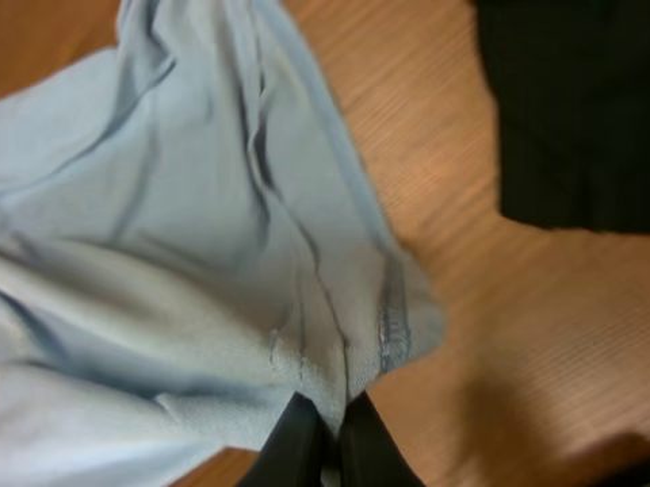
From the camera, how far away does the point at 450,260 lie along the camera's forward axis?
292 mm

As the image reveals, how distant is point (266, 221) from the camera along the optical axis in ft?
1.029

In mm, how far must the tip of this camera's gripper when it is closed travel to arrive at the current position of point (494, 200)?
224

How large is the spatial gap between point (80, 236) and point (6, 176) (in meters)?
0.087

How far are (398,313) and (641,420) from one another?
6.34 inches

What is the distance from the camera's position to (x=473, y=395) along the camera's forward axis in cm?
29.6

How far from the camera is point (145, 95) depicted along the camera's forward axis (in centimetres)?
33.2

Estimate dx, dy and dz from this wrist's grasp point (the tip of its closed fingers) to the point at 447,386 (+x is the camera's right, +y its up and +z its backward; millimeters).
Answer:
(83, -64, -205)

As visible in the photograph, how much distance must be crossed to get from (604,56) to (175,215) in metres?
0.297

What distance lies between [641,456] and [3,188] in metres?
0.508

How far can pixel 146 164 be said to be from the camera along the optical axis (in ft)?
1.094

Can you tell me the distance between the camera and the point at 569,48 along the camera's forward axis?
250 mm

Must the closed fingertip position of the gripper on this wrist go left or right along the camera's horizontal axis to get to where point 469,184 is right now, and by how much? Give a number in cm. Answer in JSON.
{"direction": "right", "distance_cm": 9.3}

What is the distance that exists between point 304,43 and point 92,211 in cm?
20.8

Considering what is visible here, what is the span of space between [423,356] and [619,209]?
0.152m

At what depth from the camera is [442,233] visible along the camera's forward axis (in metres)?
0.292

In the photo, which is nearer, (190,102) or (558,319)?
(558,319)

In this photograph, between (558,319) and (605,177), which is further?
(558,319)

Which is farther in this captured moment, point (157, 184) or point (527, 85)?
point (157, 184)

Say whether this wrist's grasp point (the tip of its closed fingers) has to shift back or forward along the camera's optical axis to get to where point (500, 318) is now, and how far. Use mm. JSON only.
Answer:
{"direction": "forward", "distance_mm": 191}

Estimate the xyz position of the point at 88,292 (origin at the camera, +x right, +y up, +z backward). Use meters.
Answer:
(-0.179, -0.037, -0.333)

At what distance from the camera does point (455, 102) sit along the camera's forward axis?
281 mm

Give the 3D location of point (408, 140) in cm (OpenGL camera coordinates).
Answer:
(5.6, 6.9, -29.2)

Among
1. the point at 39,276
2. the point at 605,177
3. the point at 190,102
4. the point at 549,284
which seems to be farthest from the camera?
the point at 39,276

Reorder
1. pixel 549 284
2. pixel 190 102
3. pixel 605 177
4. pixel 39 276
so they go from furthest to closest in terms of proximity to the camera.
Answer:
pixel 39 276
pixel 190 102
pixel 549 284
pixel 605 177

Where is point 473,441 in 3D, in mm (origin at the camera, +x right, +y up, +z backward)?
(102, -136, -299)

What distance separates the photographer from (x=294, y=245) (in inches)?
12.11
